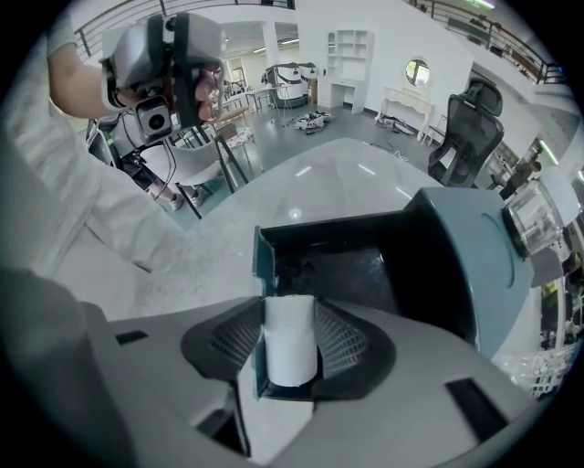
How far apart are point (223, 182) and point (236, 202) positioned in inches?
58.72

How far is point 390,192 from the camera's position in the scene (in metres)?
0.230

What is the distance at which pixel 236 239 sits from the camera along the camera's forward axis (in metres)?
0.210

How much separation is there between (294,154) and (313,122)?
0.861 m

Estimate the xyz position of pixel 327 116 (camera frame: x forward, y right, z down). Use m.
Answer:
(2.059, 0.681, -2.100)

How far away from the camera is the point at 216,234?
0.717 feet

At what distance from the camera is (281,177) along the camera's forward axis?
0.890 ft

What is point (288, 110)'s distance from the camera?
2.769 meters

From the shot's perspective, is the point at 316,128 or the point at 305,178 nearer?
the point at 305,178

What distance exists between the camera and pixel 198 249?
0.207 m

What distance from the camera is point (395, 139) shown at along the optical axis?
1843 millimetres

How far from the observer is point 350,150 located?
0.304 meters

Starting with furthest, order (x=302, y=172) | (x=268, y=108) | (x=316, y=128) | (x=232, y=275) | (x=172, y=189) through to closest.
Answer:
(x=268, y=108), (x=316, y=128), (x=172, y=189), (x=302, y=172), (x=232, y=275)

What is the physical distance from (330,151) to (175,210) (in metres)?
1.825

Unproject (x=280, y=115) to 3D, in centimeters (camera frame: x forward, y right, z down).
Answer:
(260.1, -22.2, -262.9)

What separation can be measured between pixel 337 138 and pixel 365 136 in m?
0.549

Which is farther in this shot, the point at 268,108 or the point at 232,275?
the point at 268,108
